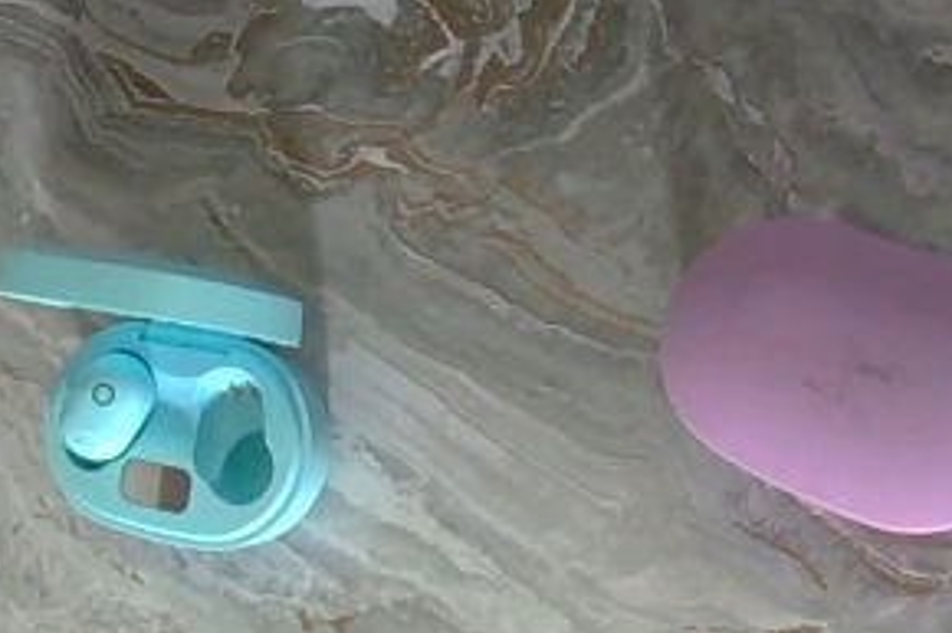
Which would need a bigger patch of clear table to be put down, the pink case seen at x=855, y=372 or the earbud seen at x=113, y=391? -> The pink case
For the sentence 'the earbud seen at x=113, y=391 is ___ than the pink case seen at x=855, y=372', which word would give a correct statement, smaller or bigger? -> Smaller
Trimming one side off the image so that the pink case seen at x=855, y=372 stays in, which side goes, the left or right? -> Left
